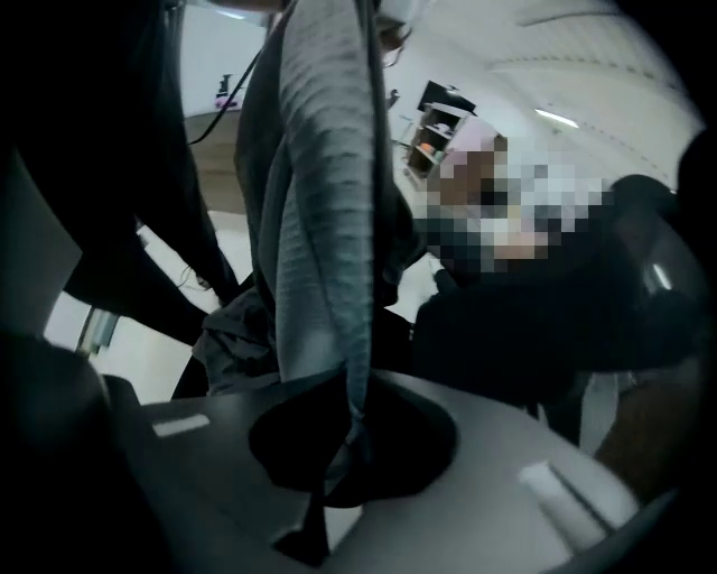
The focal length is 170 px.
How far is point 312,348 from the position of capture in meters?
0.102

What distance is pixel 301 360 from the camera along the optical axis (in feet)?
0.339
